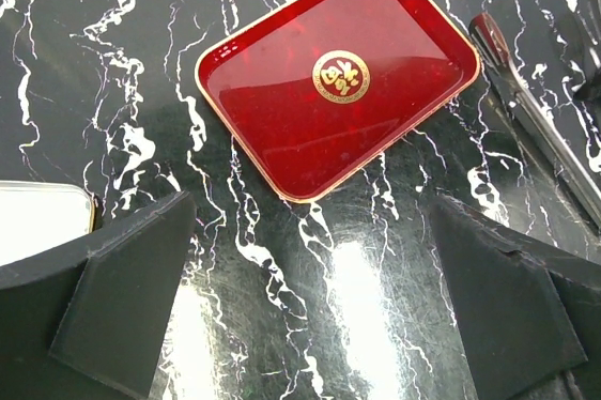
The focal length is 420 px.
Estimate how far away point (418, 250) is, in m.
0.368
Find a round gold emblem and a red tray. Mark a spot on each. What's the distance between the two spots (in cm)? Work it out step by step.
Round gold emblem: pixel (341, 77), depth ≈ 40.2 cm
Red tray: pixel (295, 117), depth ≈ 38.6 cm
Offset in the image plane ≈ 5.9 cm
Depth offset = 40.2 − 38.6 = 1.6 cm
Total distance = √(offset in the image plane² + depth offset²) = √(5.9² + 1.6²) = 6.1 cm
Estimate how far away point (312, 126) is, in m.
0.385
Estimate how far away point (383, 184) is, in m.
0.381
